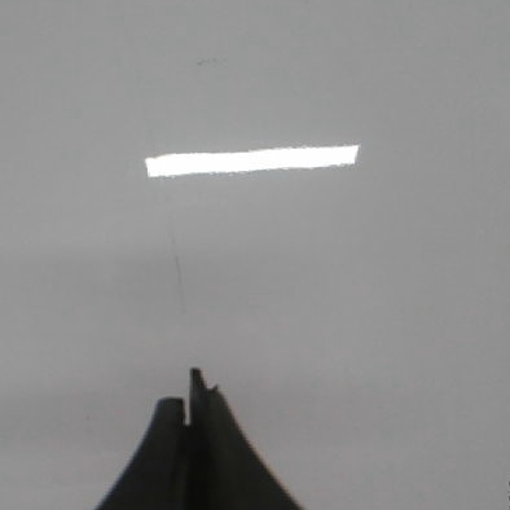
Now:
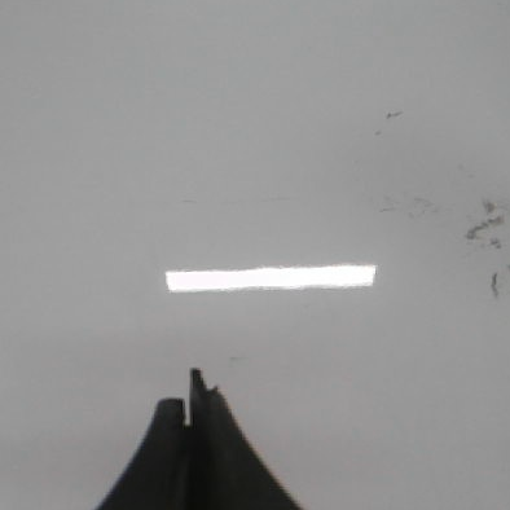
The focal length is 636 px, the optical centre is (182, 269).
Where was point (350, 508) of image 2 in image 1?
[347, 242]
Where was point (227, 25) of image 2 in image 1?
out of view
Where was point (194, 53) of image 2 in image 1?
out of view
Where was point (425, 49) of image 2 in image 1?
out of view
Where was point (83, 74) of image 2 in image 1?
out of view
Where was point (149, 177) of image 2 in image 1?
out of view
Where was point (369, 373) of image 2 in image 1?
[377, 72]
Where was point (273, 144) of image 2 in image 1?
out of view
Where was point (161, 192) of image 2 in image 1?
out of view
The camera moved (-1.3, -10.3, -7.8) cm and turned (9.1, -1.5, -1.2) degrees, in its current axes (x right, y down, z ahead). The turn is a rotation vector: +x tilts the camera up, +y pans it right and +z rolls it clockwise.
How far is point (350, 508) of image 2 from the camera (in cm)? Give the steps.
In image 1: (347, 242)
Lens distortion: small
With the camera's turn undone = (347, 242) rotated by (-9.1, 1.5, 1.2) degrees = (366, 347)
Parallax in y = 347 - 508 = -161 px
Pixels from centre = 347 - 269 = 78 px
Depth = (focal length · move down - pixels from centre · move ahead) / parallax = (636 · (-10.3) - 78 · (-7.8)) / (-161) = (-6550.8 - (-608.4)) / (-161) = -5942.4 / (-161) = 36.9 cm
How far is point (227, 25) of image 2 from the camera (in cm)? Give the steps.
In image 1: out of view, so can't triangulate
Depth ≈ 41.1 cm
